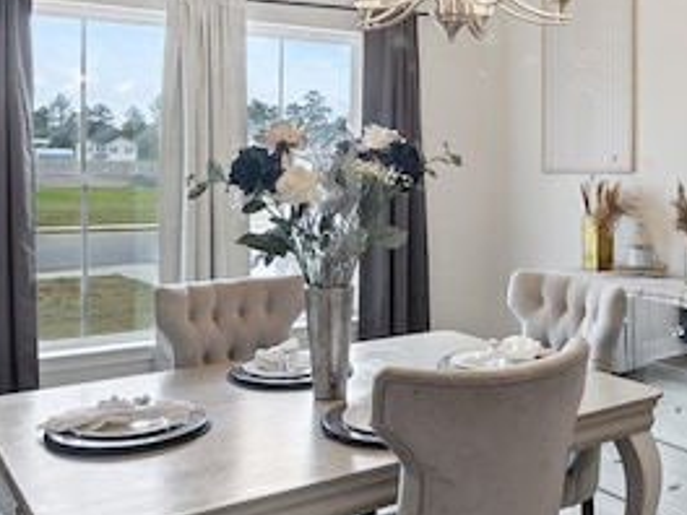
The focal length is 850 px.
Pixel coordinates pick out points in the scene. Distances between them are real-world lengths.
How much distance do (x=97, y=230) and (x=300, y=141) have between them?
80.9 inches

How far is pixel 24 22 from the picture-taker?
3620mm

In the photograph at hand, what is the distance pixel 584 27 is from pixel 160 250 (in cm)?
231

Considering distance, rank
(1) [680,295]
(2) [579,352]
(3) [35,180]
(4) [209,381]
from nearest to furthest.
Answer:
(2) [579,352]
(4) [209,381]
(1) [680,295]
(3) [35,180]

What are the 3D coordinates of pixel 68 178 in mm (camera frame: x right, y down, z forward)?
(-1175, -341, 3928)

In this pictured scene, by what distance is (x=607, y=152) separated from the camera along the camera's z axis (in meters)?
4.05

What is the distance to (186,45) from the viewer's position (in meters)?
3.97

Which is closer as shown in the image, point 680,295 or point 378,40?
point 680,295

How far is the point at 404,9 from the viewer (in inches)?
97.3

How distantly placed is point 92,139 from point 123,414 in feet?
7.04

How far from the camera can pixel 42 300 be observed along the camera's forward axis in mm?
3914

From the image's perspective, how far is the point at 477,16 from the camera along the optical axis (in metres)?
2.32

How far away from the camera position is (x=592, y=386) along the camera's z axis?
2.35 m

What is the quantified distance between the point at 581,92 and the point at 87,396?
285cm

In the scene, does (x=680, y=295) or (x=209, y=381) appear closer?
(x=209, y=381)

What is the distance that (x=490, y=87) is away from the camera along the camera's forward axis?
4768 millimetres

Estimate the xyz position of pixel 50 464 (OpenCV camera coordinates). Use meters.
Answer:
(-0.62, 0.45, 1.91)

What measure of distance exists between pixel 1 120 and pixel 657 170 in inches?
109

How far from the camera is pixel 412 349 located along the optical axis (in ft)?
9.60

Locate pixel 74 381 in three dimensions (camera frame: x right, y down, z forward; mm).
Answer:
(-1155, 546, 3892)

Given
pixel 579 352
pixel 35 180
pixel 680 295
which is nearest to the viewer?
pixel 579 352

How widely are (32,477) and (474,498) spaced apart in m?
0.91

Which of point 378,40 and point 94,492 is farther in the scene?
point 378,40
